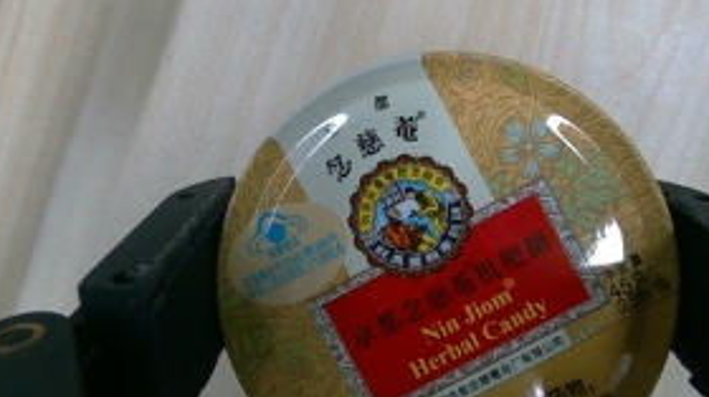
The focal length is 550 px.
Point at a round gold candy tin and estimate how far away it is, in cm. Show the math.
Location: (449, 264)
Edge pixels: (221, 266), (674, 266)
Span in pixels = 674 - 221 = 453 px
Actual span ≈ 6.7 cm
Depth = focal length · actual span / span in pixels = 550 · 6.7 / 453 = 8.1 cm
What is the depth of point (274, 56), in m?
0.128
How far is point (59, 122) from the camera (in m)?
0.129
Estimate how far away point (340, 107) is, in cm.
7.9
